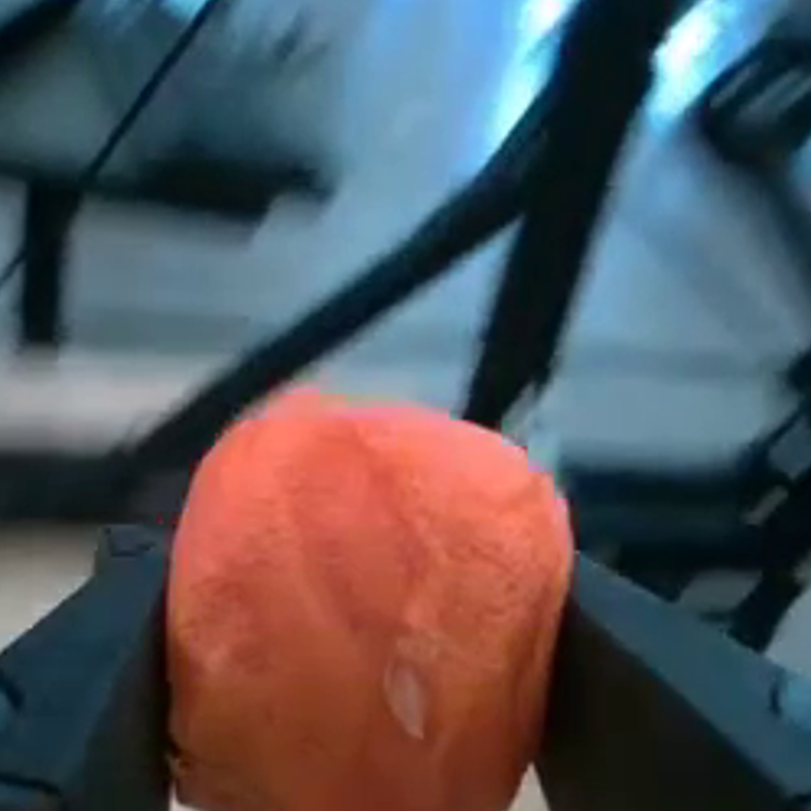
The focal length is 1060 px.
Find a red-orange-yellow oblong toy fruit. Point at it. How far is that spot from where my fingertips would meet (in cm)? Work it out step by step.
Where the fingertips would meet: pixel (347, 576), depth ≈ 11.0 cm
Red-orange-yellow oblong toy fruit: pixel (376, 542), depth ≈ 9.0 cm
Forward = object depth − fingertip depth = 9.0 − 11.0 = -2.0 cm
Right of the fingertips ≈ 0.1 cm
Down from the fingertips ≈ -0.6 cm
Distance = √(forward² + right² + down²) = √((-2.0)² + 0.1² + (-0.6)²) = 2.1 cm
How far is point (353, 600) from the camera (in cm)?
8.8
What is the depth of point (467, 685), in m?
0.085
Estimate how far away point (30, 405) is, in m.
0.681
